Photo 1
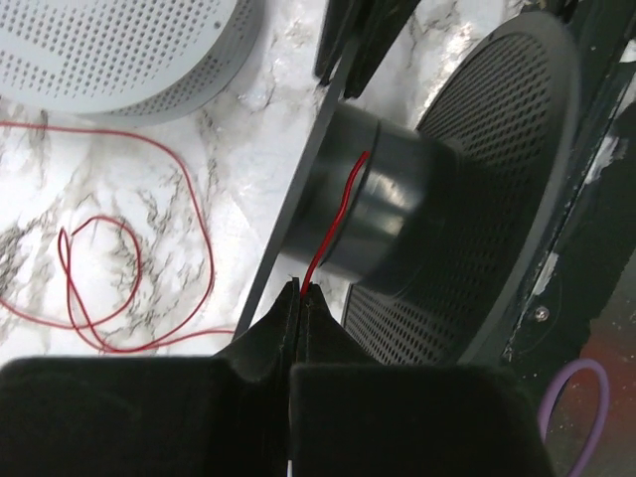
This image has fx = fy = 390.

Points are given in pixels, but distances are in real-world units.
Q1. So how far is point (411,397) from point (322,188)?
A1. 13.8cm

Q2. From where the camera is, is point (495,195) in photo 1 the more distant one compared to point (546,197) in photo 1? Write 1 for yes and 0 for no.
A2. 1

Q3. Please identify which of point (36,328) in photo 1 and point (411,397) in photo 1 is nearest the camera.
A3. point (411,397) in photo 1

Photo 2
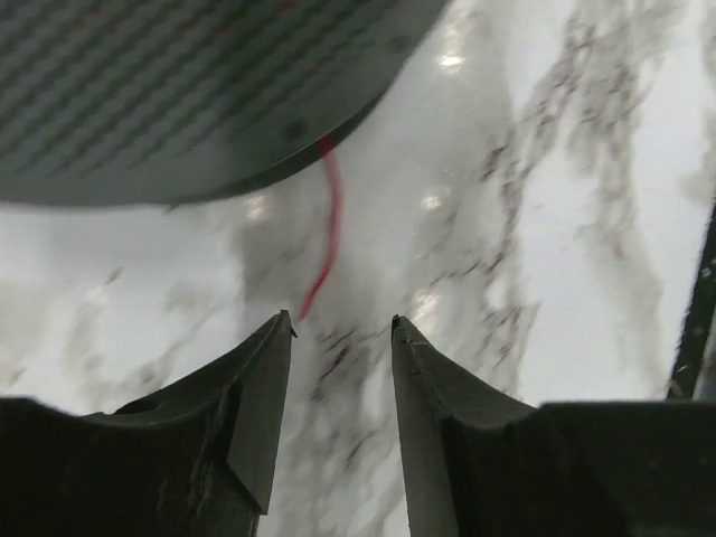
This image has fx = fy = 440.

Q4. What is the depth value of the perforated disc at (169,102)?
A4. 8.8cm

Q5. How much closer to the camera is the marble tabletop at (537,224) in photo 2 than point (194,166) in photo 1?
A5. 11.0cm

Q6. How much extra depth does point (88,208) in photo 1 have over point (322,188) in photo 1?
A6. 12.6cm

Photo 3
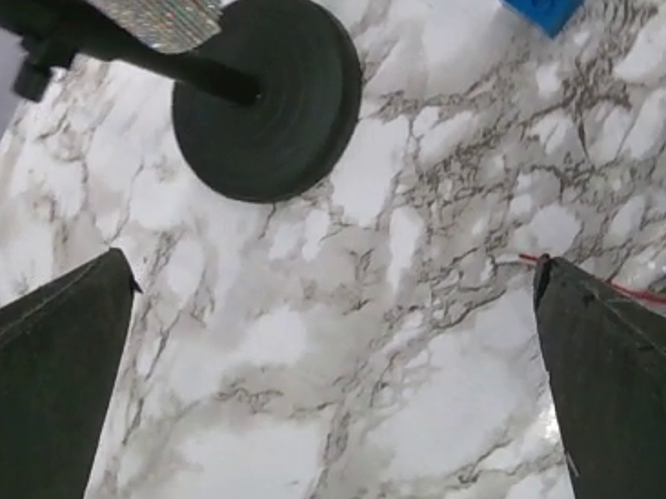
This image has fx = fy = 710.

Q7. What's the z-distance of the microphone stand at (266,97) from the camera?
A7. 36.8cm

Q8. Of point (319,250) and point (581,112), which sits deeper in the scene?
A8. point (319,250)

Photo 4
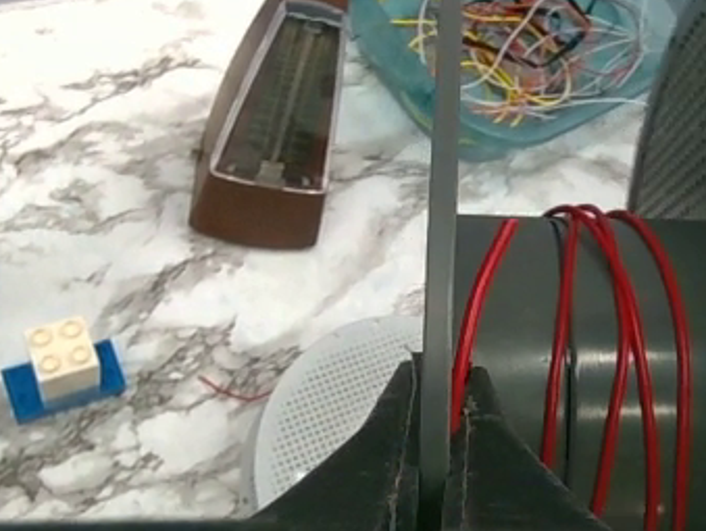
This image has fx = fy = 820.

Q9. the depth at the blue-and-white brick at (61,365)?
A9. 47.6cm

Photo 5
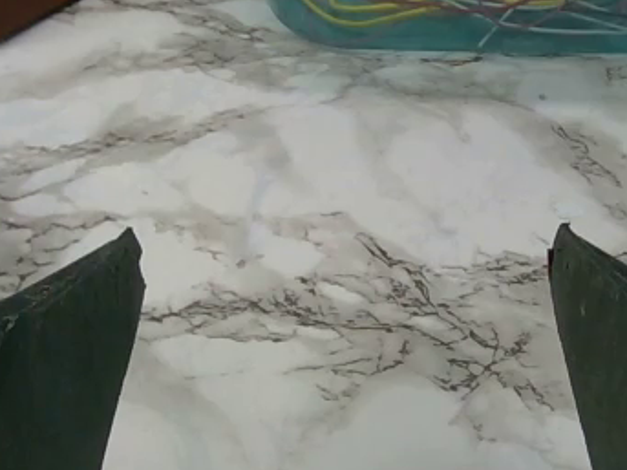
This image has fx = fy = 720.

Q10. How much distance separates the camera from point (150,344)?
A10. 27.7cm

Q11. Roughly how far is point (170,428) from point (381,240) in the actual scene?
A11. 10.4cm

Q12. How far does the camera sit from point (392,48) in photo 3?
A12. 35.5cm

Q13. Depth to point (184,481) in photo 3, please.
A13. 40.8cm

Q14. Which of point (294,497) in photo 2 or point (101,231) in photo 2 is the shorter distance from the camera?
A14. point (101,231) in photo 2

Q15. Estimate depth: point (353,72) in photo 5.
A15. 34.8cm

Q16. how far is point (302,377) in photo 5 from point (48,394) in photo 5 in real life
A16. 15.6cm

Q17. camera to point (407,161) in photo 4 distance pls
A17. 68.9cm

